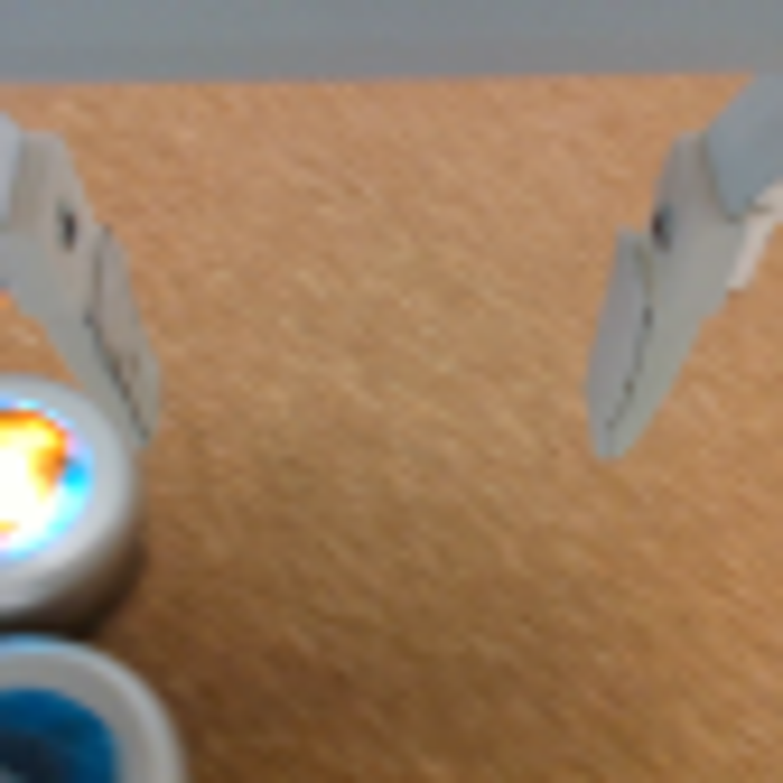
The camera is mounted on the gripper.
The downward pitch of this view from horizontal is 53 degrees.
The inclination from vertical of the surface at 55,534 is 60 degrees.
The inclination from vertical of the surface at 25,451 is 82 degrees.
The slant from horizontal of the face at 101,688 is 11 degrees.
